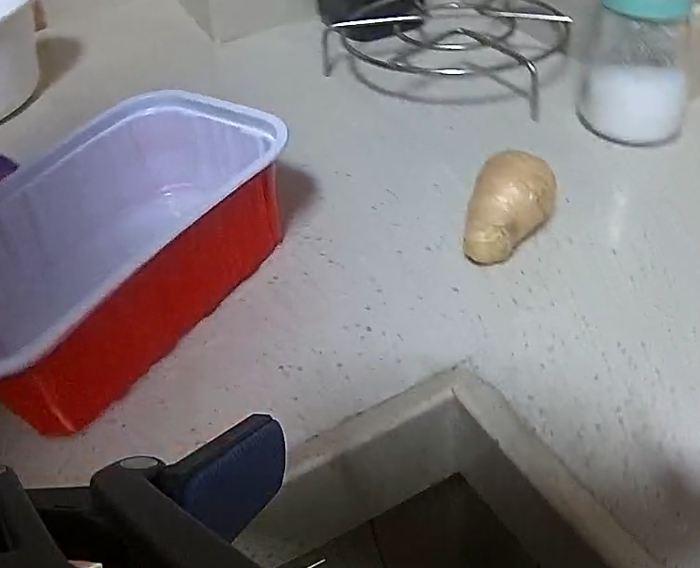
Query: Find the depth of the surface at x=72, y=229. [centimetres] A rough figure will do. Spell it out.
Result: Thirty-three centimetres
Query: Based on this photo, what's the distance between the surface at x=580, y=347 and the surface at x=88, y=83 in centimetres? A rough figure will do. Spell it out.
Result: Forty-three centimetres
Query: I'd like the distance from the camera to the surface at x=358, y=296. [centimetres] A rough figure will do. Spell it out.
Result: Twenty-nine centimetres
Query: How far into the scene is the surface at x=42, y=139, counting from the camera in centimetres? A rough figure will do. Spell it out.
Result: Forty-four centimetres
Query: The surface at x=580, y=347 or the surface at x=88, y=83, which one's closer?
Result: The surface at x=580, y=347
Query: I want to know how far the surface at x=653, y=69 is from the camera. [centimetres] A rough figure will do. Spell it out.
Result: Thirty-three centimetres
